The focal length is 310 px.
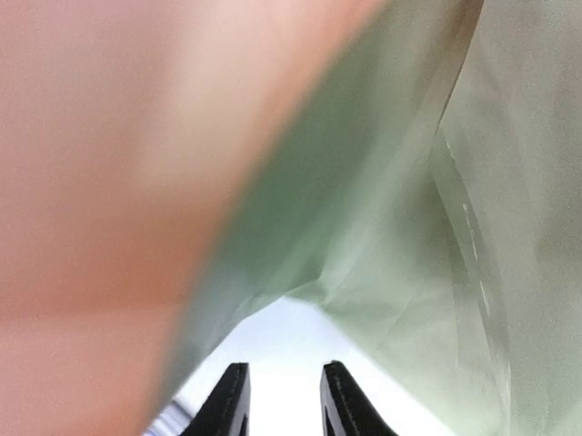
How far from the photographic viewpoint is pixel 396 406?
0.121 meters

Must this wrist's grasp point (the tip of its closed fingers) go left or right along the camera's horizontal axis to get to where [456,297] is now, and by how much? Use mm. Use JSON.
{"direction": "right", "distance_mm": 62}

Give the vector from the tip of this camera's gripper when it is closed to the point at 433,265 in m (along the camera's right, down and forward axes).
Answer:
(0.053, -0.034, 0.012)

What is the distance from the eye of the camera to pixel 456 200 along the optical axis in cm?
9.7

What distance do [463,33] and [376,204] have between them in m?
0.072

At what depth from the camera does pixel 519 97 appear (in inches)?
3.13

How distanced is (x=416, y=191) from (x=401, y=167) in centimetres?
1.0

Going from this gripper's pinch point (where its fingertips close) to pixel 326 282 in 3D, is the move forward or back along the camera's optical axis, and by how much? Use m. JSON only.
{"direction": "forward", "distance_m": 0.037}

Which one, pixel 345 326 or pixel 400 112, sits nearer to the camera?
pixel 400 112

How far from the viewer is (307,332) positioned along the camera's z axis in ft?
0.458

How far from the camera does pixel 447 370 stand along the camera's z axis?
10.7cm

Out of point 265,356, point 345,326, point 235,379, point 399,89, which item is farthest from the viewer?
point 265,356

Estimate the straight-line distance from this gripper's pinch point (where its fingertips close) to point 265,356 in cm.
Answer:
6.7

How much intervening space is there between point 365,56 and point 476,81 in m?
0.041

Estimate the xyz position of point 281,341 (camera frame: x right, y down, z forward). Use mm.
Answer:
(-1, 61, 148)

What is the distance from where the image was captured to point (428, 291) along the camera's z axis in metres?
0.109

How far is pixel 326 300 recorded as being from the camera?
0.433 feet

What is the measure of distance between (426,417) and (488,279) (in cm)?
7.3

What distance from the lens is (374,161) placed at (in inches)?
4.36

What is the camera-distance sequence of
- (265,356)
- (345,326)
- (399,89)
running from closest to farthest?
(399,89) → (345,326) → (265,356)

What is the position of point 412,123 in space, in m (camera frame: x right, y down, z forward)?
(0.045, -0.033, 0.100)

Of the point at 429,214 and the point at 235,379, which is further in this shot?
the point at 429,214

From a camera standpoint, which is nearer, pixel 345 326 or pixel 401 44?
pixel 401 44

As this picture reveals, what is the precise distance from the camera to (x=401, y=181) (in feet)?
0.352

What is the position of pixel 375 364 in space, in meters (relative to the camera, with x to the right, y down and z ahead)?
(0.040, 0.065, 0.124)

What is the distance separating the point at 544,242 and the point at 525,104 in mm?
47

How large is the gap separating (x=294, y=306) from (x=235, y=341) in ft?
0.159
